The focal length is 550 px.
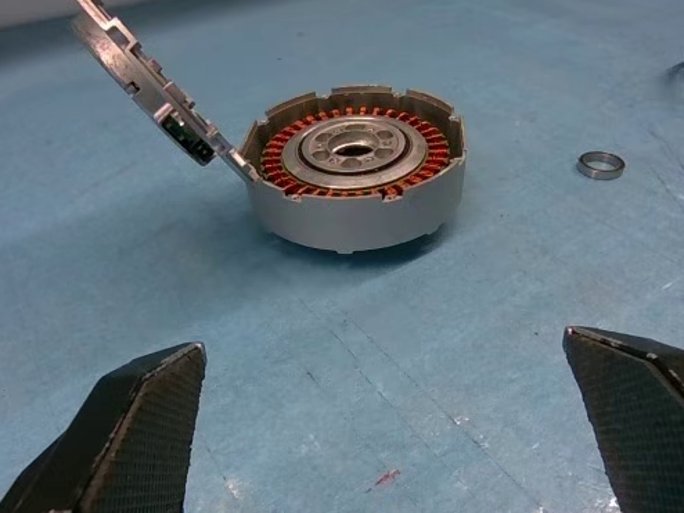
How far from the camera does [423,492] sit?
0.14 metres

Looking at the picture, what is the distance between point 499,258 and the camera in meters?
0.21

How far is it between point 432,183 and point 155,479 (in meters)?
0.15

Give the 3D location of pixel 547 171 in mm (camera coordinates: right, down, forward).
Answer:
(94, -39, 251)

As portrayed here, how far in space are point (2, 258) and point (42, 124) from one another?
11.5 centimetres

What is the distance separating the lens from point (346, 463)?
15.1cm

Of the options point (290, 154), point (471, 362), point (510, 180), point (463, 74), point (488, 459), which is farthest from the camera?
point (463, 74)

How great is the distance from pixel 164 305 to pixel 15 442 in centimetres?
6.3

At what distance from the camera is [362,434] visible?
15.7 centimetres

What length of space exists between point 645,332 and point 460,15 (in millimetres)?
292

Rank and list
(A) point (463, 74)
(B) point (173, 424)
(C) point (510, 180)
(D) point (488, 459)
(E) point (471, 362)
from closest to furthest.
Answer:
1. (B) point (173, 424)
2. (D) point (488, 459)
3. (E) point (471, 362)
4. (C) point (510, 180)
5. (A) point (463, 74)

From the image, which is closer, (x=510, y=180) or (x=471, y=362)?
(x=471, y=362)

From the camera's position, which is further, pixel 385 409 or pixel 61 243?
pixel 61 243

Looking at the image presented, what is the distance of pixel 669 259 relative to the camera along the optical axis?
20.7 cm

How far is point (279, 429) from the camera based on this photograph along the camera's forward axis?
15.9 cm

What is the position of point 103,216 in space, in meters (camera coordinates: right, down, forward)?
(-0.105, -0.017, 0.238)

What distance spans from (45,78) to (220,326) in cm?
25.3

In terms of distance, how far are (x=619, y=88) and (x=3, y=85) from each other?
0.37m

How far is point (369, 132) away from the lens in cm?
23.1

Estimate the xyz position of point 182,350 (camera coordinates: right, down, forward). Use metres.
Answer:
(-0.028, 0.017, 0.096)

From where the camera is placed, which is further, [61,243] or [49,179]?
[49,179]

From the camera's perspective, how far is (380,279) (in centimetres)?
20.4

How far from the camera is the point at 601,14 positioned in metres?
0.39
